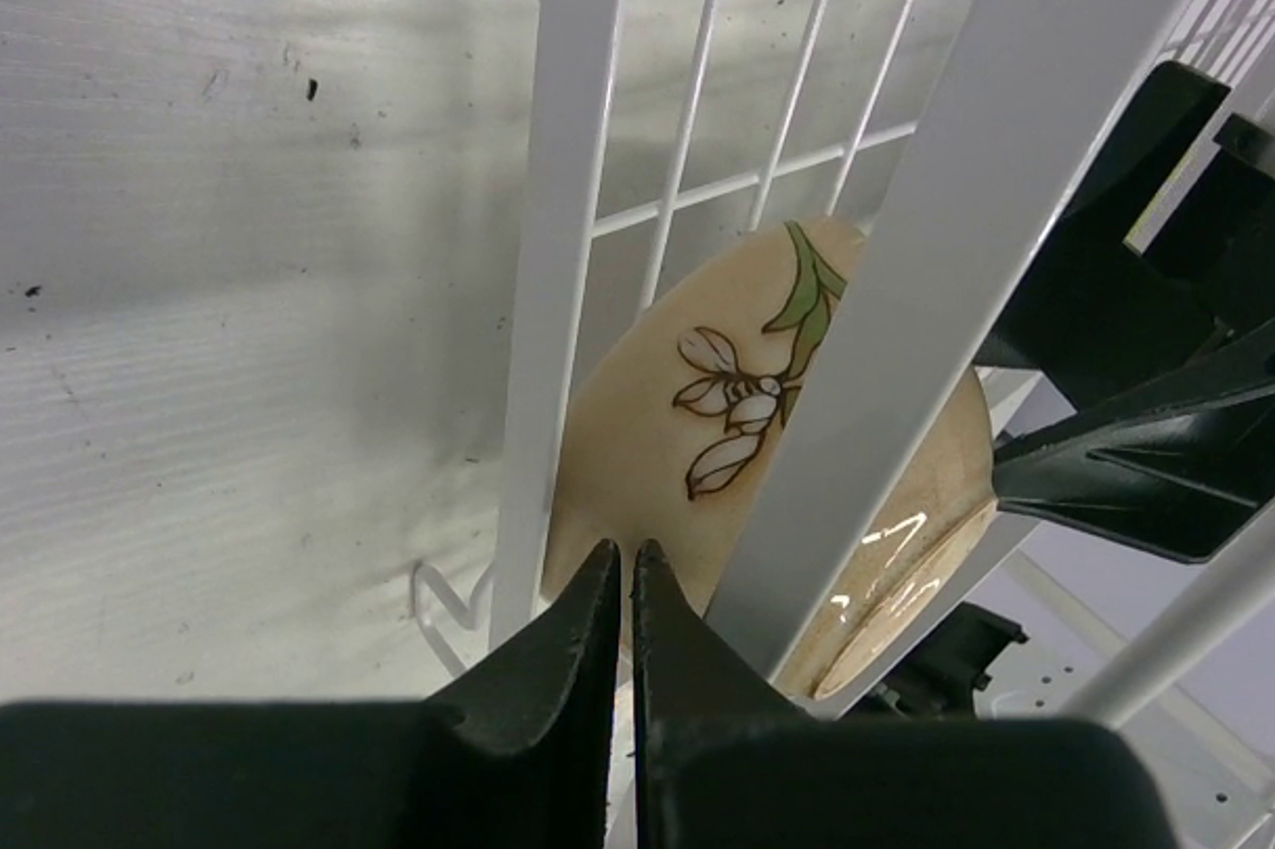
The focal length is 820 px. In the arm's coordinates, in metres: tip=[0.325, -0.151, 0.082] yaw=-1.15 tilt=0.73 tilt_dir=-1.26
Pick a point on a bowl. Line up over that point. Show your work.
Bowl: pixel (684, 518)
Where the gripper would land: (543, 506)
Gap right in the image: about 0.014 m
Gap up in the image: about 0.009 m
Image right, in the arm's axes = (cos(yaw), sin(yaw)) = (cos(-1.15), sin(-1.15)) = (0.408, -0.913)
Image up, in the arm's axes = (-sin(yaw), cos(yaw)) = (0.913, 0.408)
Move = gap right * image right + gap up * image up = 0.014 * (0.408, -0.913) + 0.009 * (0.913, 0.408) = (0.014, -0.009) m
Goal = tip + move = (0.325, -0.151) + (0.014, -0.009) = (0.339, -0.160) m
Length of the move = sqrt(0.014^2 + (-0.009)^2) = 0.017 m
Lined up before moving (within 0.02 m)? 0.017 < 0.02, so yes
